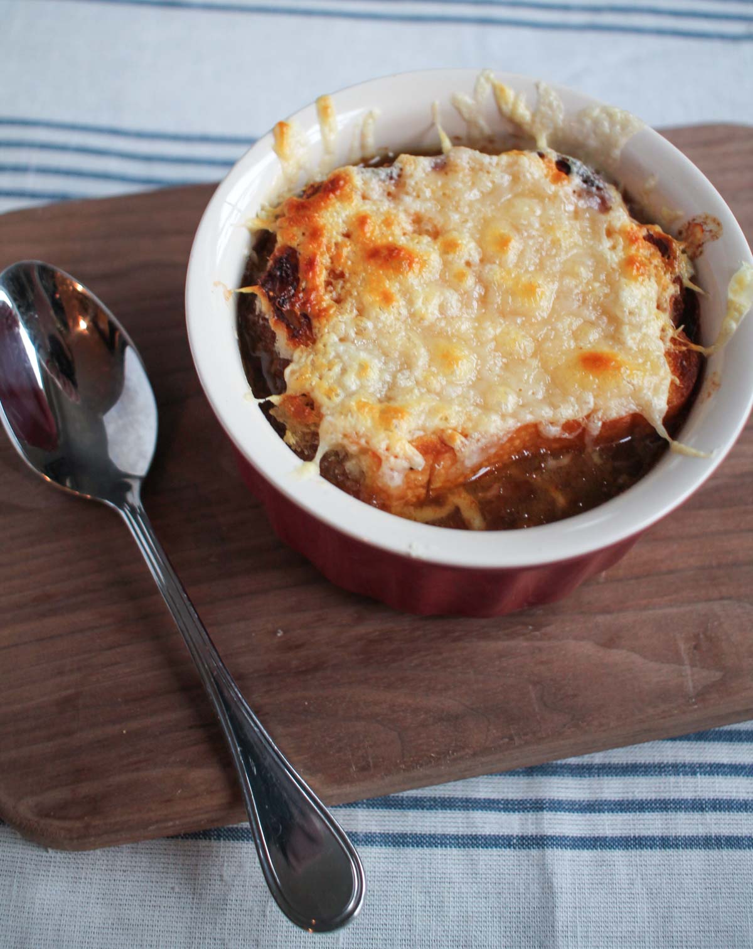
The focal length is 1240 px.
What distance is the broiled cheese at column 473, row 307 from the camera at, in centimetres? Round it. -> 31
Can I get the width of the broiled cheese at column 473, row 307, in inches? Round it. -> 4
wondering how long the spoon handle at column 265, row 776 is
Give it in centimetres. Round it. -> 12
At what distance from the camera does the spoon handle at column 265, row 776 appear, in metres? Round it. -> 0.31
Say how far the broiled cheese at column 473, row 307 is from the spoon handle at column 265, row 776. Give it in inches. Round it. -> 5
